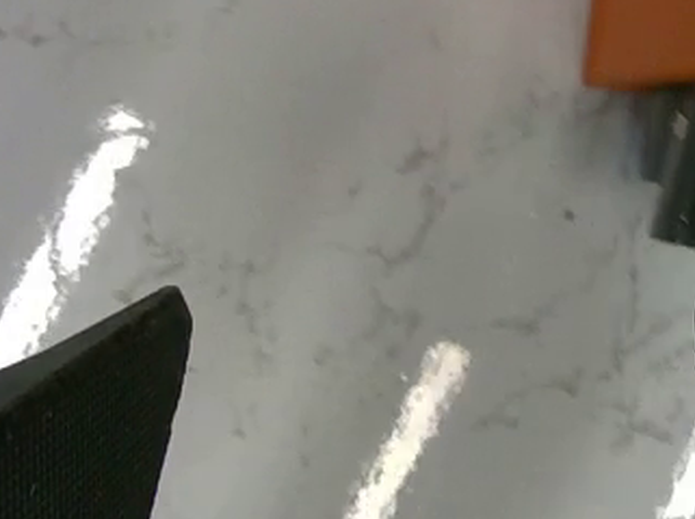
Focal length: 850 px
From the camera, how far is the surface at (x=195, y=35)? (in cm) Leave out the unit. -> 26.1
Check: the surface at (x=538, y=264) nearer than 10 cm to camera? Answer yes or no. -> no
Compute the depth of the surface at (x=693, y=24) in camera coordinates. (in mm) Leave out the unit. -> 207
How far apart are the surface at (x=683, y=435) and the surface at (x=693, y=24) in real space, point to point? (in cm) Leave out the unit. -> 16.0
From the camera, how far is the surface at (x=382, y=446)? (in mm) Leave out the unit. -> 286
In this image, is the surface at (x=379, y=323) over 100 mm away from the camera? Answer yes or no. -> yes
